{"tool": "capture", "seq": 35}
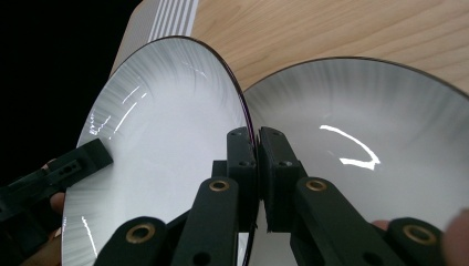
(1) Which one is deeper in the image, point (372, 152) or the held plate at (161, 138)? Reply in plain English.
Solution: The farther one is the held plate at (161, 138).
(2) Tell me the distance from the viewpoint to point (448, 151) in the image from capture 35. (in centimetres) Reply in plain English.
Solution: 10.7 cm or so.
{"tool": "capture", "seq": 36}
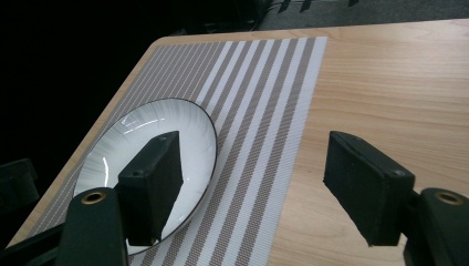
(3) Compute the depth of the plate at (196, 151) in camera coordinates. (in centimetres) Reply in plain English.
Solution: Somewhere near 27.9 cm.
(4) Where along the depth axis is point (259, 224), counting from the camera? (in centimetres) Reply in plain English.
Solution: Its depth is about 21.3 cm.
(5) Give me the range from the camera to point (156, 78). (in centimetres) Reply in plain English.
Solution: About 38.6 cm.
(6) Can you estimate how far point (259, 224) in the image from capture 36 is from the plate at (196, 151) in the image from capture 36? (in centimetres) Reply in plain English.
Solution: My estimate is 11.1 cm.
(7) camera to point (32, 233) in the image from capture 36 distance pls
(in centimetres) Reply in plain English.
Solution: Estimated at 30.3 cm.
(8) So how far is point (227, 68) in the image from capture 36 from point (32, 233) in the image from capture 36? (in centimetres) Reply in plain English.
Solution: Roughly 33.1 cm.
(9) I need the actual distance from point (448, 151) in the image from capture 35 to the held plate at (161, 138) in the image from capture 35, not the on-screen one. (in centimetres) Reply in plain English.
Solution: Just about 16.9 cm.
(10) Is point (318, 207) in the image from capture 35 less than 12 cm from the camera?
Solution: Yes
